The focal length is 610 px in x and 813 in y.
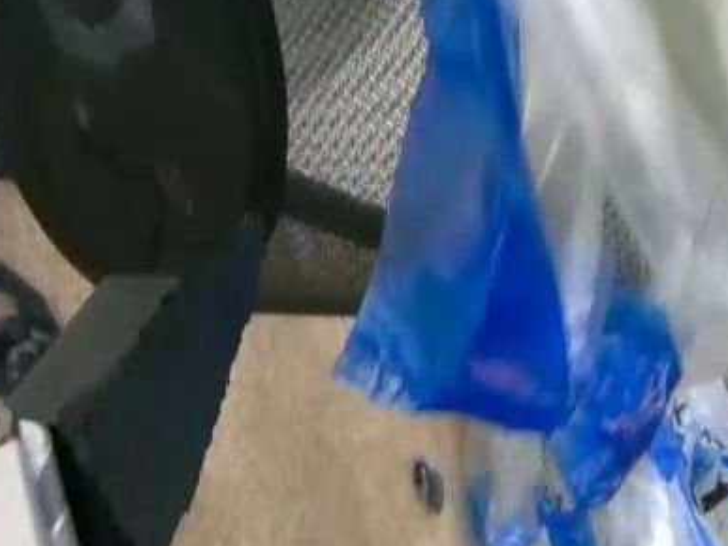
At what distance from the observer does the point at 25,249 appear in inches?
19.45

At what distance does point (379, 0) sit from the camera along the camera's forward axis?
0.400m

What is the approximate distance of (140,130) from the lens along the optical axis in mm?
300

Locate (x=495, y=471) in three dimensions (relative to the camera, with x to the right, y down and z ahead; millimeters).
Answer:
(168, 187, 764)

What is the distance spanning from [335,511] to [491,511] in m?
0.221

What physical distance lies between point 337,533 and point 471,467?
0.785 feet

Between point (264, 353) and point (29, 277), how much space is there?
21.0cm

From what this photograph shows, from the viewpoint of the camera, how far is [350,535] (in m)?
0.608

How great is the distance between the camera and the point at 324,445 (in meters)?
0.633

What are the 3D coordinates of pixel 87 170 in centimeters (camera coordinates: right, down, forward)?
(-11.8, -3.4, 28.4)

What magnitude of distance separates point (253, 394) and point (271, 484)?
0.066 meters

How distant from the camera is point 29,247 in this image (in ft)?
1.627

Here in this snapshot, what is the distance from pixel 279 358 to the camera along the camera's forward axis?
0.637 metres

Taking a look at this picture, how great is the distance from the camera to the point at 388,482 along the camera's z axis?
67.8 cm

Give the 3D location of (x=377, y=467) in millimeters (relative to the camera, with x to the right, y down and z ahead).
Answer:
(18, 157, 675)

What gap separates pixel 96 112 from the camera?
0.284 metres
